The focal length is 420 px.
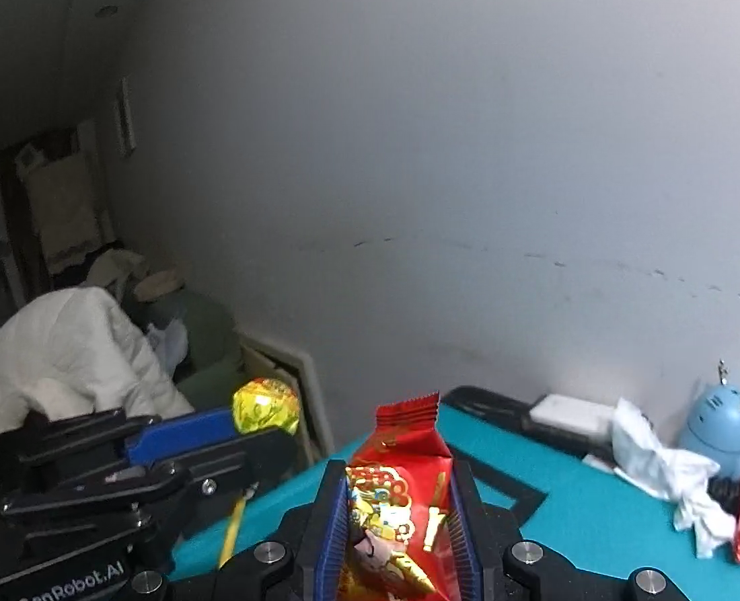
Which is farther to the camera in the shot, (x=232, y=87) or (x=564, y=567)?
(x=232, y=87)

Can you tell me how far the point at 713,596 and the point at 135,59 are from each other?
2185 millimetres

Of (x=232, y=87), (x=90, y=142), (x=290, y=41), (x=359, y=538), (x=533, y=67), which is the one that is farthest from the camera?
(x=90, y=142)

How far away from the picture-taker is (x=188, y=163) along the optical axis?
1.144m

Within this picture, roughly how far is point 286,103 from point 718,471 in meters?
0.838

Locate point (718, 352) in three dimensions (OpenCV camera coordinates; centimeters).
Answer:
(34.9, 3.7, 30.7)

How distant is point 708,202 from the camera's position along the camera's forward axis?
0.284m

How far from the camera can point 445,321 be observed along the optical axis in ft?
1.938

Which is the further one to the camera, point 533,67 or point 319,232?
point 319,232

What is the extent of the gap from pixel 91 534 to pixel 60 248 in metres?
3.103

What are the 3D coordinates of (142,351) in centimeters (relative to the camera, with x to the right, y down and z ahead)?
(-47.1, 9.0, 76.1)

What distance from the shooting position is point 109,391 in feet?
1.865

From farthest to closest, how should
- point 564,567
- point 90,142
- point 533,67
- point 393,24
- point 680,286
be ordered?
point 90,142, point 393,24, point 533,67, point 680,286, point 564,567

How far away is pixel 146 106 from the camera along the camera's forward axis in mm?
1361

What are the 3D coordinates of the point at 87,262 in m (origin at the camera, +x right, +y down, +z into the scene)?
(-1.933, -0.337, 2.360)

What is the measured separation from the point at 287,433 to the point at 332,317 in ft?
2.191

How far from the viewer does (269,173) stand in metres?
0.823

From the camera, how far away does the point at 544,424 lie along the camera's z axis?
424 millimetres

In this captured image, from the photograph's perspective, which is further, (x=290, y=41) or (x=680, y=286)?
(x=290, y=41)

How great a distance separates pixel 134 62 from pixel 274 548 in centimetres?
200.5

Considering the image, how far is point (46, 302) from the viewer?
63.7cm

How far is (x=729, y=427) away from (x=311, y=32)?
78.7cm

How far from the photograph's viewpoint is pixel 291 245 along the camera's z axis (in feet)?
2.764
